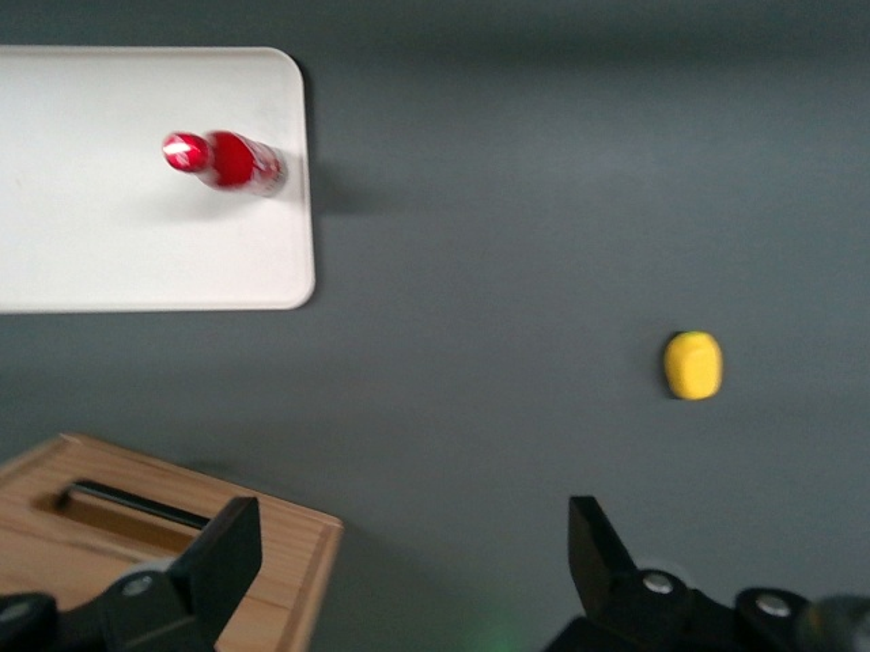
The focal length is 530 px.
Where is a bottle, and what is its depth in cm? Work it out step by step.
Position in the image: (227, 162)
Edge pixels: (220, 189), (228, 132)
Span in pixels = sqrt((228 - 220)**2 + (189 - 132)**2) = 58 px
Physical span ~ 4.6 cm
Distance = focal length * physical span / span in pixels = 530 * 4.6 / 58 = 42.0 cm
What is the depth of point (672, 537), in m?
0.661
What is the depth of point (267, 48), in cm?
52.7
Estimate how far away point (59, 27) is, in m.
0.520
